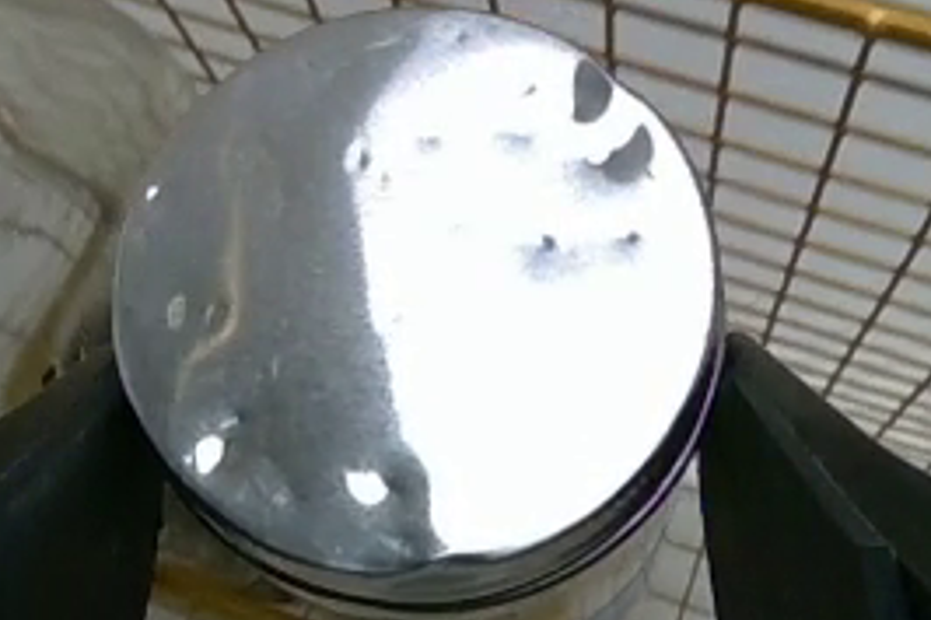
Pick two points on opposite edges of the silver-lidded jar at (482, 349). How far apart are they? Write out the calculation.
Real size: about 5.5 cm
Endpoints: (127, 216), (700, 431)
Size in pixels = sqrt((700 - 127)^2 + (431 - 216)^2) = 612 px
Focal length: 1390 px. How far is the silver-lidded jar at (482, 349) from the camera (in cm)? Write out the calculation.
Depth = focal length * real size / size in pixels = 1390 * 5.5 / 612 = 12.5 cm
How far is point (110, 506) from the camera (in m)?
0.096
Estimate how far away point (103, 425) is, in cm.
11.1
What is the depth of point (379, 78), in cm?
13.0
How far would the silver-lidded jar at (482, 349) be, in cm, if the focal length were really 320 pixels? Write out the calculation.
Depth = focal length * real size / size in pixels = 320 * 5.5 / 612 = 2.9 cm
